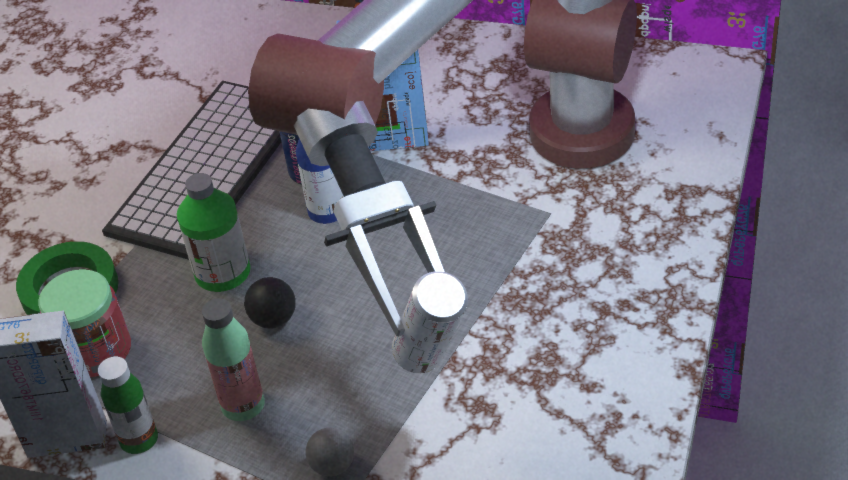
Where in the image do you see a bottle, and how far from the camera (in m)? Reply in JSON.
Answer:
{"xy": [126, 407], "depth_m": 1.523}

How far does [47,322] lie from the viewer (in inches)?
58.06

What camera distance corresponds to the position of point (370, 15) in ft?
5.036

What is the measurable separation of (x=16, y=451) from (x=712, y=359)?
1.237 meters

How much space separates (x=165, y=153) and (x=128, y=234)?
14.6cm

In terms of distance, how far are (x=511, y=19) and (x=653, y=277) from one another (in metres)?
0.512

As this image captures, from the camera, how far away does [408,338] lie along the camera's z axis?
1.429 meters

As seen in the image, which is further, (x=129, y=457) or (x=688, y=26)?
(x=688, y=26)

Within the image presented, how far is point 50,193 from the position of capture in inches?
74.13

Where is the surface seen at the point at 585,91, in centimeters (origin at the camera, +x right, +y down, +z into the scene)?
(19.4, -17.8, 177.1)

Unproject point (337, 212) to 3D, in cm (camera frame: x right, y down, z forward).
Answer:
(-8.6, -2.7, 147.5)

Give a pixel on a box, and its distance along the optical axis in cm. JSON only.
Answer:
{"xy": [48, 386], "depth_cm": 150.8}

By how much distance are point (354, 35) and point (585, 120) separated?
1.291 ft

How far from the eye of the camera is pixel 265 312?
164.7cm

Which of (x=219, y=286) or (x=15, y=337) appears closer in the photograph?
(x=15, y=337)

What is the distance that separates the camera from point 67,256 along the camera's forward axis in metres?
1.770

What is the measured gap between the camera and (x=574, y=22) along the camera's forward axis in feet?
5.608

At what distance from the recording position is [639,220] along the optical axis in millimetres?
1758

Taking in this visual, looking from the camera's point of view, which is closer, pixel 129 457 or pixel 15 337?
pixel 15 337
